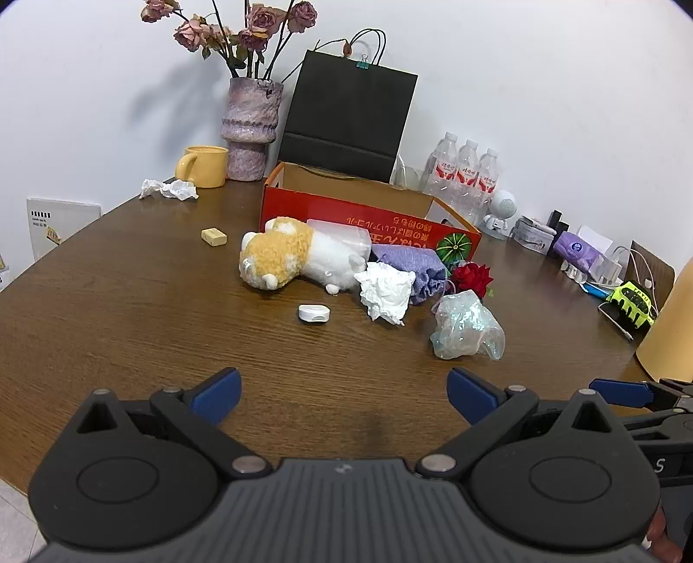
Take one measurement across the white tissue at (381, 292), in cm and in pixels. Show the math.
Actual size ≈ 5.0 cm
Edge pixels: (361, 287), (409, 299)
Size in pixels = √((409 − 361)² + (299 − 287)²) = 49 px
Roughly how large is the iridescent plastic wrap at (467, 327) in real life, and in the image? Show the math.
Actual size ≈ 6.0 cm
Edge pixels: (467, 355), (468, 290)
Size in pixels = √((468 − 467)² + (355 − 290)²) = 65 px
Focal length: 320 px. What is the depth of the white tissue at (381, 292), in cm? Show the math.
Distance from the camera = focal length × actual size / size in pixels = 320 × 5.0 / 49 = 32.7 cm
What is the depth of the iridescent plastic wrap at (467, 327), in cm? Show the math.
Distance from the camera = focal length × actual size / size in pixels = 320 × 6.0 / 65 = 29.5 cm
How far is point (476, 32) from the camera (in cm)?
59.2
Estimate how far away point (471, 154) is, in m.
0.740
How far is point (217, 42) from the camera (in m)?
0.473
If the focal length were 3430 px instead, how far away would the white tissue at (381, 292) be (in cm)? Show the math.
Distance from the camera = focal length × actual size / size in pixels = 3430 × 5.0 / 49 = 350.0 cm
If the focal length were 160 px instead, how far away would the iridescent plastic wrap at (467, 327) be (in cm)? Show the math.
Distance from the camera = focal length × actual size / size in pixels = 160 × 6.0 / 65 = 14.8 cm
